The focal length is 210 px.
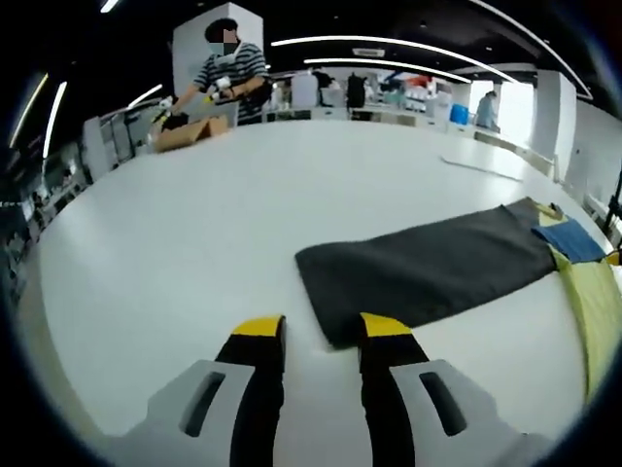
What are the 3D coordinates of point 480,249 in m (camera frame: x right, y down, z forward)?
(0.167, 0.021, 0.165)

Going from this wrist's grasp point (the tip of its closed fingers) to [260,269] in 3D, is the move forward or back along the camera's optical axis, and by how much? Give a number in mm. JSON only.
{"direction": "forward", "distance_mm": 52}

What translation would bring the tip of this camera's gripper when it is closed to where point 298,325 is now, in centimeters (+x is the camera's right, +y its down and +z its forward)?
(-1.1, 1.6, 0.6)

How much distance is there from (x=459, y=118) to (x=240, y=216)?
8.723 ft

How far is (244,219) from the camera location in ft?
0.79

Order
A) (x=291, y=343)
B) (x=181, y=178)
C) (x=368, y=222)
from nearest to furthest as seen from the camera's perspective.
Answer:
(x=291, y=343) < (x=368, y=222) < (x=181, y=178)

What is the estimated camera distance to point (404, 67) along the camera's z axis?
4159 millimetres

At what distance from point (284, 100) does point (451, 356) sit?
9.056 feet

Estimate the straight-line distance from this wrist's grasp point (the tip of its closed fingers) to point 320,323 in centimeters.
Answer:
1.3

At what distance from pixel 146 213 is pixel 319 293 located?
0.35 m

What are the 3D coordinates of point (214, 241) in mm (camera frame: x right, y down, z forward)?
(-117, 14, 209)

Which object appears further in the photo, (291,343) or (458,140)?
(458,140)

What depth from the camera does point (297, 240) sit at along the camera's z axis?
0.20 metres

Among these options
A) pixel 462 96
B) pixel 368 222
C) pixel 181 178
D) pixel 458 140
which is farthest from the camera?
pixel 462 96

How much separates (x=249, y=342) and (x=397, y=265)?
12.6cm

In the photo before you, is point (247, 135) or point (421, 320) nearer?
point (421, 320)

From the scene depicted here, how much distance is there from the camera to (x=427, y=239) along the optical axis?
0.19 metres

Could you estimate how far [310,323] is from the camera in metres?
0.13

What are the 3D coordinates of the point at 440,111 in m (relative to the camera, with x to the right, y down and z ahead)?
(1.391, -1.345, 1.772)

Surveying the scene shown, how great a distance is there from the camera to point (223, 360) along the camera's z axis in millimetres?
65

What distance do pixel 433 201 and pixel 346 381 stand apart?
0.805ft

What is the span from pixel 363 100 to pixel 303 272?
7.776 ft

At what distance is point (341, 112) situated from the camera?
2070 mm

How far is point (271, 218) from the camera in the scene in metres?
0.24

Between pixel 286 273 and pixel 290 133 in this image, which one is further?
pixel 290 133

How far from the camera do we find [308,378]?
9.8 centimetres

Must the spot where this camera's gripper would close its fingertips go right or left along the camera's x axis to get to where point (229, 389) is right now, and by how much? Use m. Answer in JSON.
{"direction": "left", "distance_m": 0.026}
